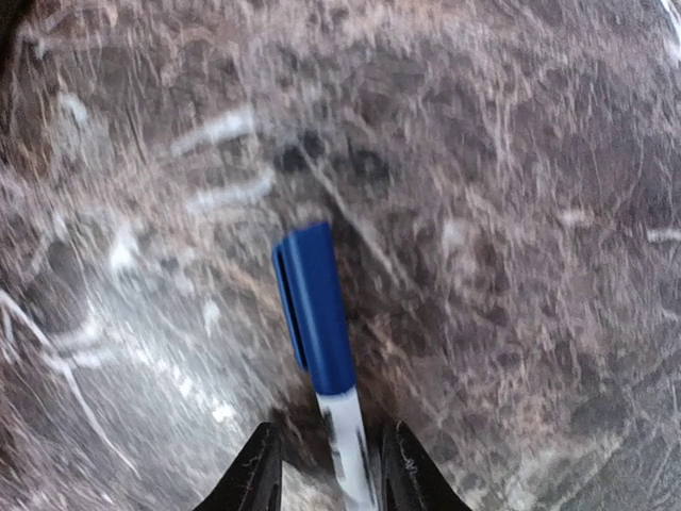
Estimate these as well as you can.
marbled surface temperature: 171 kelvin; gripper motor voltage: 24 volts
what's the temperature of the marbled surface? 171 kelvin
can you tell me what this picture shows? a blue and white capped marker or pen lies on a brown and grey marbled surface, with two black gripper fingers on either side of its lower part.
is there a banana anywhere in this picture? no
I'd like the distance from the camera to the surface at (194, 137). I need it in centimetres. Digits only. 8.5
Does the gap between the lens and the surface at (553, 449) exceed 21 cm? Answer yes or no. no
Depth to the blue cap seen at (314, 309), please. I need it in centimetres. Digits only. 8.0
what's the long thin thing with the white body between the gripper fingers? a marker or pen
